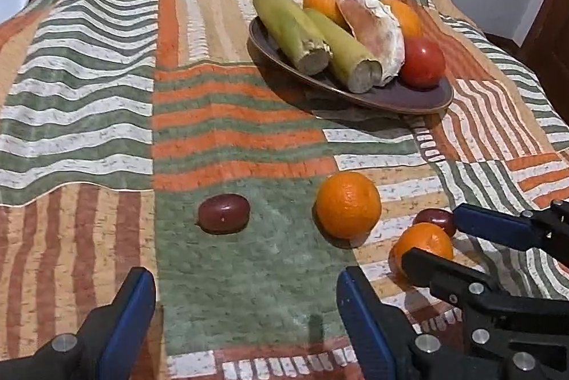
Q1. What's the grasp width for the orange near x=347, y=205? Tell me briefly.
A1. Looks like 3.5cm.

